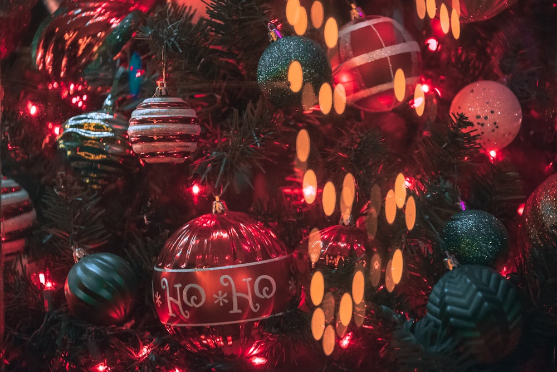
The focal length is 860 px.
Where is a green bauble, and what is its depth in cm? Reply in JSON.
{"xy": [477, 310], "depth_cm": 77.8}
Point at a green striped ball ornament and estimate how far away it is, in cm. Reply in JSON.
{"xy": [101, 289], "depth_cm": 93.7}
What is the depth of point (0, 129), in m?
1.049
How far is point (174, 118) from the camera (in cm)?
91.1
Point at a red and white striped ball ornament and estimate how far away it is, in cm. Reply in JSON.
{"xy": [375, 62], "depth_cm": 93.8}
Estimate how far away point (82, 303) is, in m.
0.939
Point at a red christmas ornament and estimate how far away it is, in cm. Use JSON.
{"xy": [221, 283], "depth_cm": 86.5}
